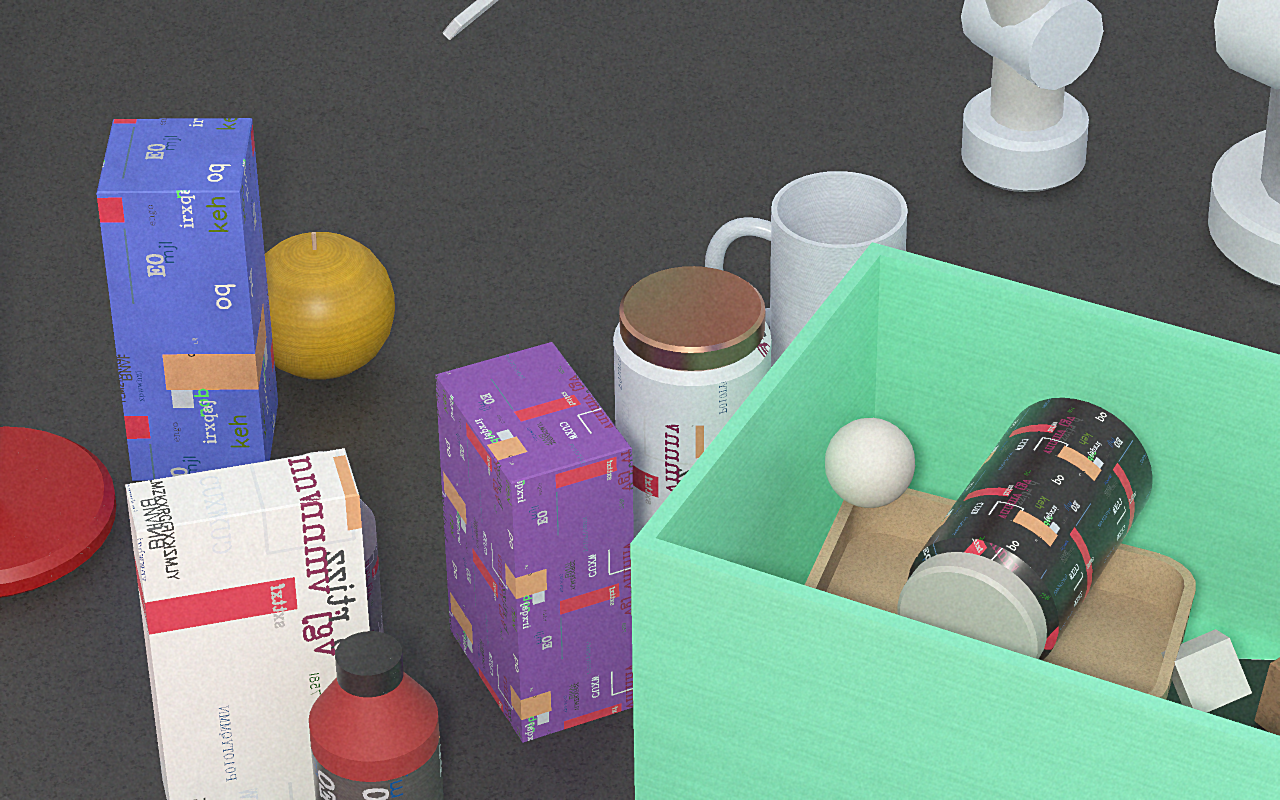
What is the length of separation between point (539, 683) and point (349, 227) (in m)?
0.455

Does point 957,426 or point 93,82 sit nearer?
point 957,426

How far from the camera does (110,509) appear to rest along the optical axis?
1.874m

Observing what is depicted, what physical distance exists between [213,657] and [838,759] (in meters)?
0.288

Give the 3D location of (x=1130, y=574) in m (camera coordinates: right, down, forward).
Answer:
(0.233, 0.083, 1.721)

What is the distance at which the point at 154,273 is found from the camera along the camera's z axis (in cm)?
183.2

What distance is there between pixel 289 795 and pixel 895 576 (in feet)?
1.000

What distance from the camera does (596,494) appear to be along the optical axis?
1678 millimetres

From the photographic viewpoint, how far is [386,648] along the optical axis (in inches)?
63.60

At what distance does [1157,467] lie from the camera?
177.0cm

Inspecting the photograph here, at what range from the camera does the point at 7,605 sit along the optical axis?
72.26 inches

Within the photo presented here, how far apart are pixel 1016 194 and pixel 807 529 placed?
0.402 meters

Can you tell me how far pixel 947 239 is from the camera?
6.836 ft

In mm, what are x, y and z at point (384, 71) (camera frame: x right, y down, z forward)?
(-158, -203, 2235)

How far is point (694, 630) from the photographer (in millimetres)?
1614

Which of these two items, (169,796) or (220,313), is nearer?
(169,796)
